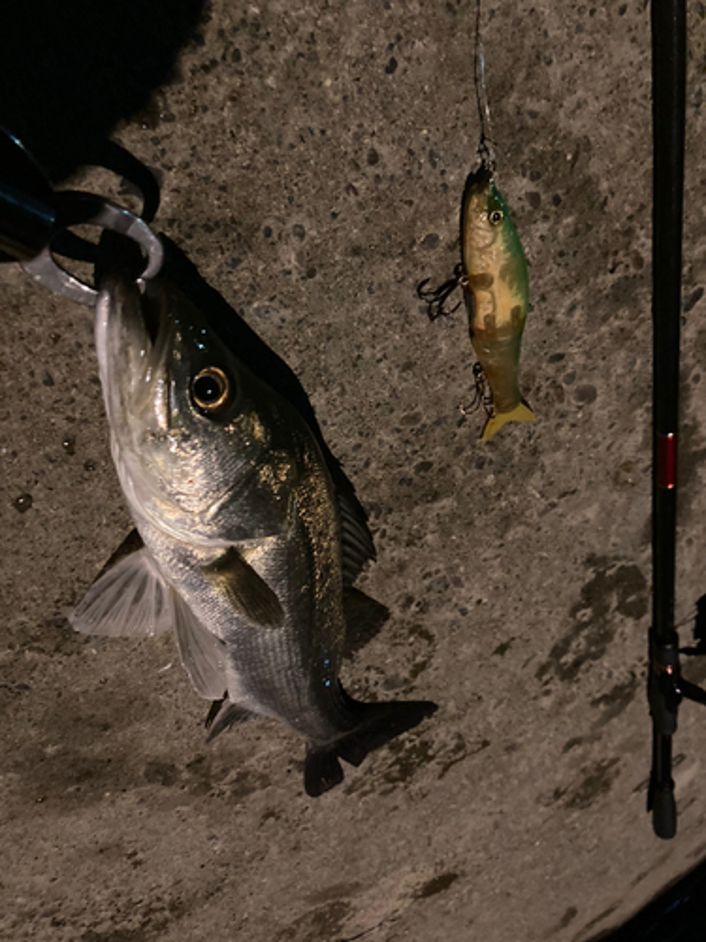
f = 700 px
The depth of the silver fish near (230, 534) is 32.9 centimeters.
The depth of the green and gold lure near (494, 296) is 38.4 centimeters.
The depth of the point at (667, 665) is 50.2 centimeters.
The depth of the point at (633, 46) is 38.5 centimeters.
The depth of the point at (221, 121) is 34.6 centimeters.
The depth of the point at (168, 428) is 30.1 centimeters.
